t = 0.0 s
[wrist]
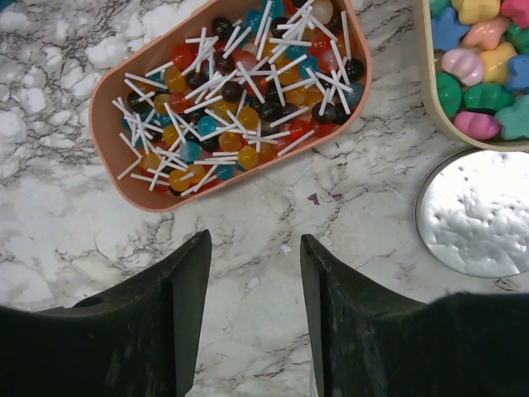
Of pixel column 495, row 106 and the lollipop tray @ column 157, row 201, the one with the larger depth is the lollipop tray @ column 157, row 201.
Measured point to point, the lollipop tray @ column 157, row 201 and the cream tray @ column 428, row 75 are 19 cm apart.
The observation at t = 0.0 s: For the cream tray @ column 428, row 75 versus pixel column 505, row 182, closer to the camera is the cream tray @ column 428, row 75.
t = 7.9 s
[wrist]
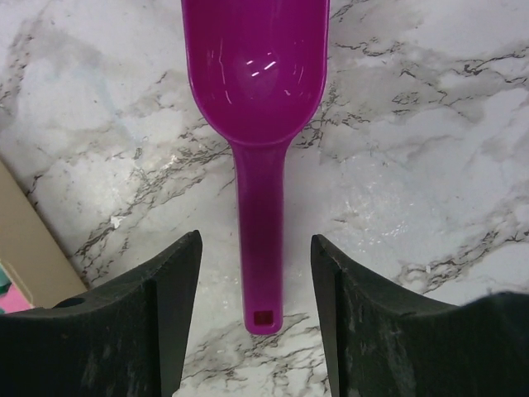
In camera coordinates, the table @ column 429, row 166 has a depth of 18 cm.
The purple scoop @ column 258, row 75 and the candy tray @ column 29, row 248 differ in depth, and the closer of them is the purple scoop.
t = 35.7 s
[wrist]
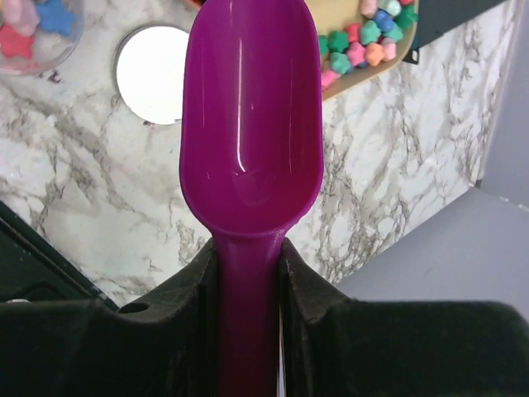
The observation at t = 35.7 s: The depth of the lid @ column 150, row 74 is 27 cm.
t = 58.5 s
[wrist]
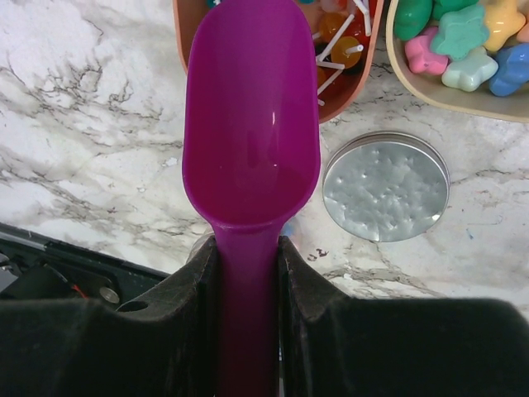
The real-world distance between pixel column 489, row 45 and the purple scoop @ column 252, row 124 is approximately 12 cm.
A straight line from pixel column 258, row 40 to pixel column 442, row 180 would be 14 cm long.
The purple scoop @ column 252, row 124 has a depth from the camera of 15 cm.
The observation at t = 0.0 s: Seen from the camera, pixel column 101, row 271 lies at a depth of 31 cm.
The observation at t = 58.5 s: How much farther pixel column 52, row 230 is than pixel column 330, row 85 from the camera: 22 cm.
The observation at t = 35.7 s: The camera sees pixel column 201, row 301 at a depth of 8 cm.
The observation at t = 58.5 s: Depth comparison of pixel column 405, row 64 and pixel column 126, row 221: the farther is pixel column 126, row 221.
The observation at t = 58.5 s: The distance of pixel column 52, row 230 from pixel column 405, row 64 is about 43 cm.
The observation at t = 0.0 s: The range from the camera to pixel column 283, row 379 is 28 cm.
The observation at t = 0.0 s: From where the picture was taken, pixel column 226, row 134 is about 22 cm away.
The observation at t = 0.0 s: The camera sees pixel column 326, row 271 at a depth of 10 cm.
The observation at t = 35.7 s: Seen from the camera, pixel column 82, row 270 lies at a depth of 34 cm.
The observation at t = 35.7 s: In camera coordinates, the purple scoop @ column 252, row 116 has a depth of 15 cm.
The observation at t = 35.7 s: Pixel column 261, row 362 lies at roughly 11 cm from the camera.
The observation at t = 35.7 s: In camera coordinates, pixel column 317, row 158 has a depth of 13 cm.
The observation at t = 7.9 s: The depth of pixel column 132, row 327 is 8 cm.
